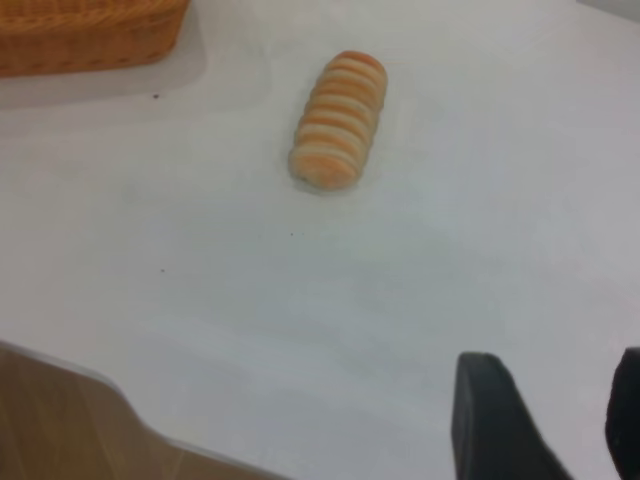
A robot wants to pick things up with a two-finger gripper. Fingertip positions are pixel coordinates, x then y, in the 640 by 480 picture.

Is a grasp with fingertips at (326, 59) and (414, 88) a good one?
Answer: No

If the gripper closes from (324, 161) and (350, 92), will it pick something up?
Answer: No

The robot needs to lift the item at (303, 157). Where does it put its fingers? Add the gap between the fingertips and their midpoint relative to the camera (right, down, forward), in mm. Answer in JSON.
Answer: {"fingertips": [[292, 111], [384, 139]], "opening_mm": 87, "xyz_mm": [21, -107, 546]}

